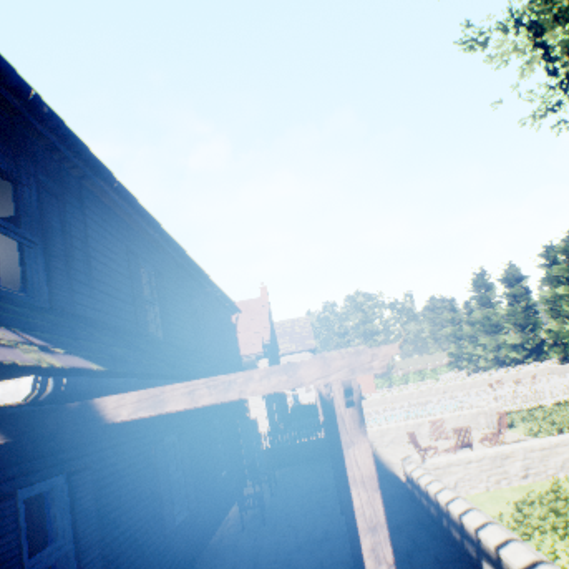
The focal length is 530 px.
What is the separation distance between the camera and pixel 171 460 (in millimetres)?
10795

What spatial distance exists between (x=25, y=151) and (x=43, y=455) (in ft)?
11.9

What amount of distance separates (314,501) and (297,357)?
4509cm

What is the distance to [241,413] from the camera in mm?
20773

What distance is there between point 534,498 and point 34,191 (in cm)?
1077

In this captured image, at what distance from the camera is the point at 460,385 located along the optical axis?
49.3 m

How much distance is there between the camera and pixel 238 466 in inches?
694

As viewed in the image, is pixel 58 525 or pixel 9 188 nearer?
pixel 58 525

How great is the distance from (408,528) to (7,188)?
9.27 m

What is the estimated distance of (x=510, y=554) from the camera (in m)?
5.85

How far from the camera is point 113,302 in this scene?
8.68 meters

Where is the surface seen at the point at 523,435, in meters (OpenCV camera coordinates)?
(8.38, 5.32, 18.35)

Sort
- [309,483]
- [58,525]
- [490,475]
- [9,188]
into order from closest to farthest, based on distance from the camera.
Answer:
[58,525] → [9,188] → [490,475] → [309,483]

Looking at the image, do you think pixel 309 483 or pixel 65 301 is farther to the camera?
pixel 309 483

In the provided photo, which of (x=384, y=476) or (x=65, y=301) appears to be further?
(x=384, y=476)

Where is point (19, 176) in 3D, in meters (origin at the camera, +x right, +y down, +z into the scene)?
(-3.10, -1.25, 6.29)

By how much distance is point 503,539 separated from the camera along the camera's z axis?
6.24 meters

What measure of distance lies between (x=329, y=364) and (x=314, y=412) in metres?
51.9

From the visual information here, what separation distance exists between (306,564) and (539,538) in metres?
3.98

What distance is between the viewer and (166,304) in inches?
475

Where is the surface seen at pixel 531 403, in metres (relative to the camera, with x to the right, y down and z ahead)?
(11.85, 5.77, 25.13)

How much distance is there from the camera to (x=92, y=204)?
858 centimetres

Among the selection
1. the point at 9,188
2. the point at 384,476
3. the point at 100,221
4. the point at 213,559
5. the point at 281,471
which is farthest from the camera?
the point at 281,471
